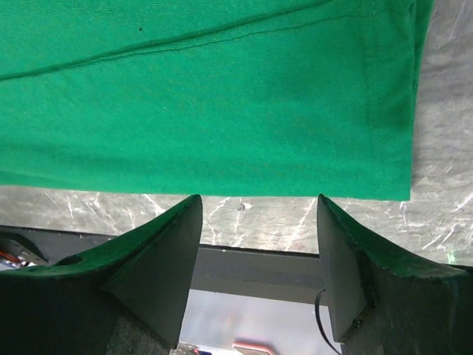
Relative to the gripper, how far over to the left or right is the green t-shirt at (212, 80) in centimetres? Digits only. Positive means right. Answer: -2.5
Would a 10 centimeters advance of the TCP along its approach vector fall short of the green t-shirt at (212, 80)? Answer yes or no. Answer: no
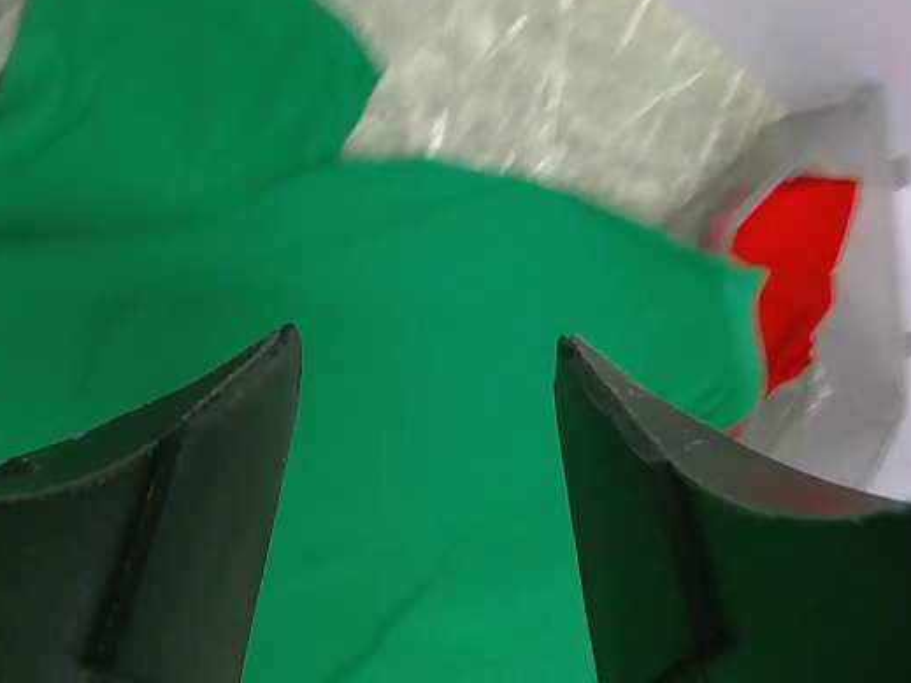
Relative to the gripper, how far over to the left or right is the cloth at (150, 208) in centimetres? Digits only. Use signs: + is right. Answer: -13.5
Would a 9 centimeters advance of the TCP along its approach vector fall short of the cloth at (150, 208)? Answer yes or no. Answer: yes
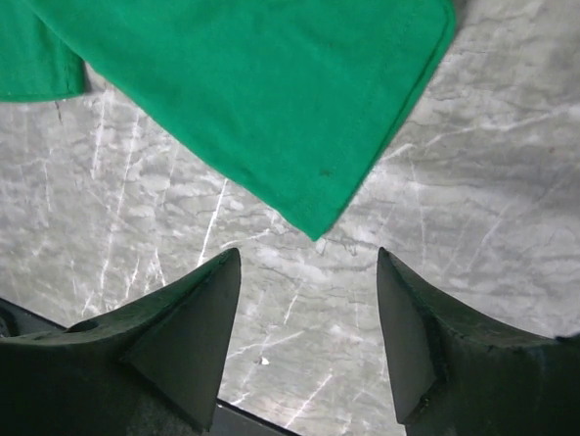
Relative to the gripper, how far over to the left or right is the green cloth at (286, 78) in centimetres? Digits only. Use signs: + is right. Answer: -1.4
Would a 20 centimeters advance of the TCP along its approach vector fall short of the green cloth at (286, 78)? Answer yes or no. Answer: no
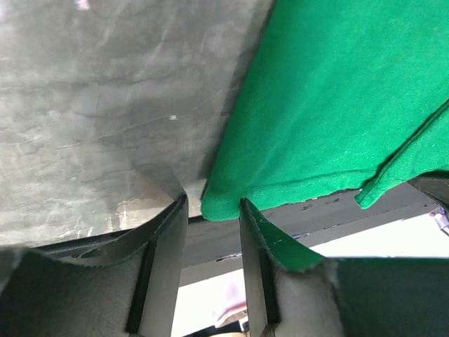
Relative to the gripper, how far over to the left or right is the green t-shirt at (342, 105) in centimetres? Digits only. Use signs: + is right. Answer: 5.9
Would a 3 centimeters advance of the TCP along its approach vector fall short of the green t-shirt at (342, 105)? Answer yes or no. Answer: no
